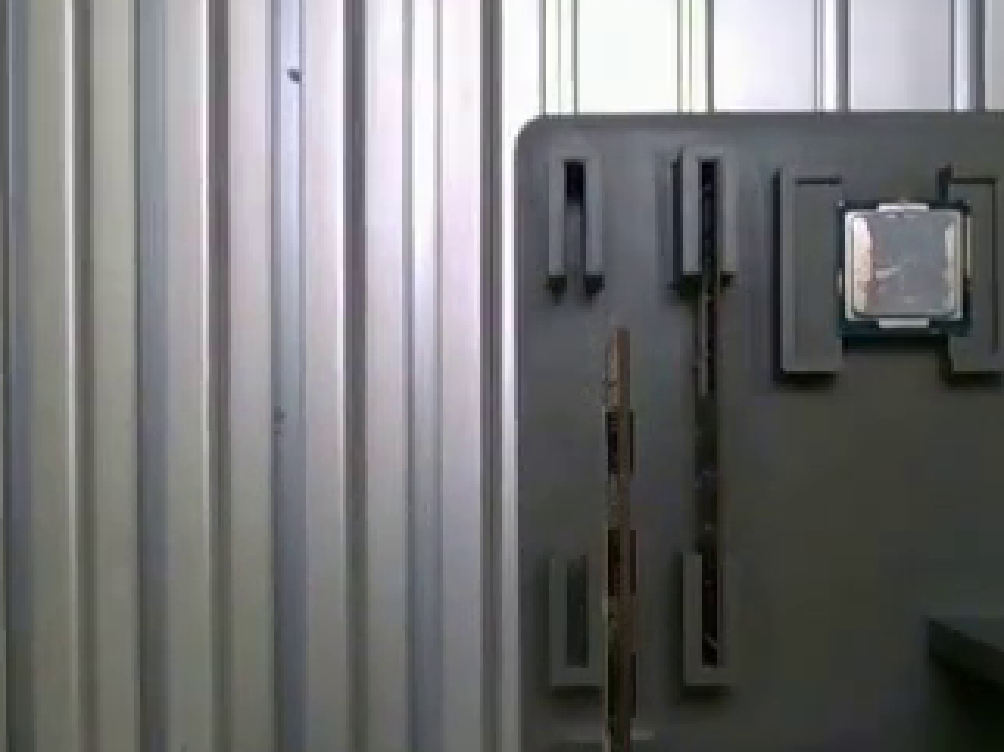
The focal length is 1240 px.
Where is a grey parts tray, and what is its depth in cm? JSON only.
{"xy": [899, 478], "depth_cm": 34.7}
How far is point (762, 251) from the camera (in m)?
0.345
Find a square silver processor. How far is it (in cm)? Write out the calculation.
Position in the image: (899, 248)
Edges: (904, 204), (904, 329)
Size in pixels = 329 - 204 = 125 px
Actual size ≈ 3.4 cm
Distance = focal length × actual size / size in pixels = 1240 × 3.4 / 125 = 33.7 cm
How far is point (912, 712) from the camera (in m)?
0.348
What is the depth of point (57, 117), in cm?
35.6
